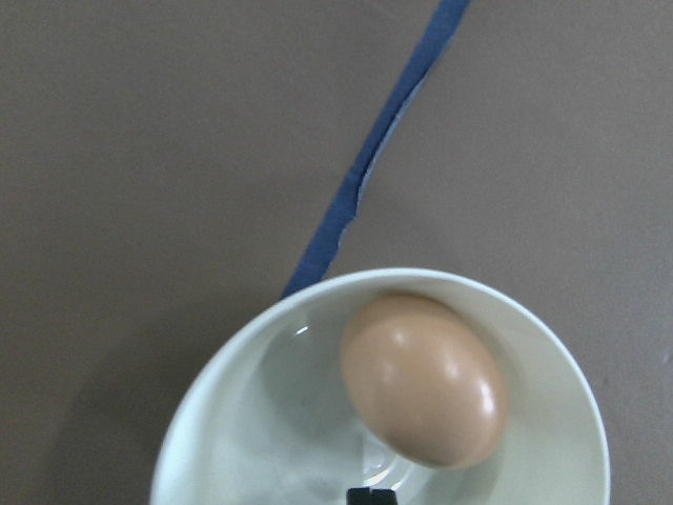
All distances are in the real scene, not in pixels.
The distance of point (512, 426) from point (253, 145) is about 13cm.
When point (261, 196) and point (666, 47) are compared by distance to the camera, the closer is point (261, 196).
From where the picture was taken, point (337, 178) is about 17cm away.
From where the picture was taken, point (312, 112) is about 17cm away.
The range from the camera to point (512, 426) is 17cm.
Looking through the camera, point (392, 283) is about 15cm away.
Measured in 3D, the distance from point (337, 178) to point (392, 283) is 4cm.
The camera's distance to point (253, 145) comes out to 16cm.
